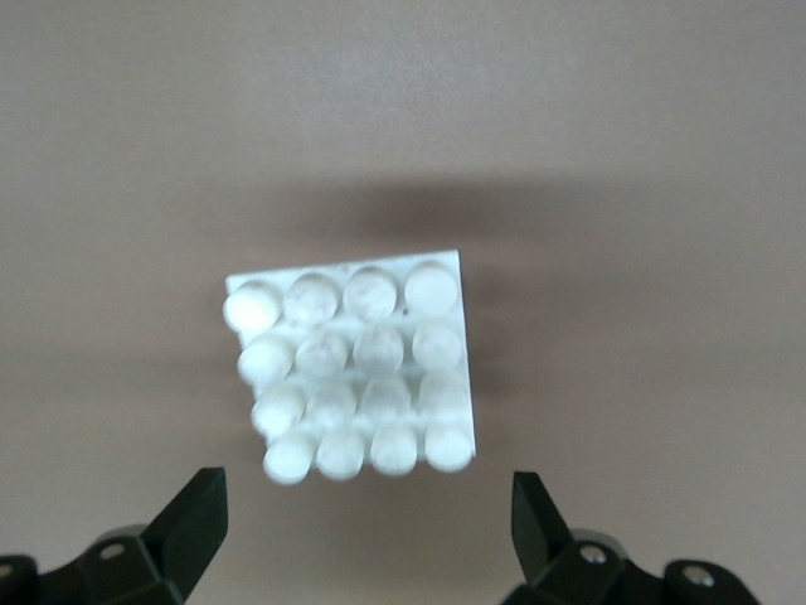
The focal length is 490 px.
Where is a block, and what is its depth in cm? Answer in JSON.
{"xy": [354, 366], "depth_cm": 27.6}
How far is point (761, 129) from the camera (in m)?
0.234
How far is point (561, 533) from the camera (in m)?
0.115
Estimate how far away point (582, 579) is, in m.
0.097
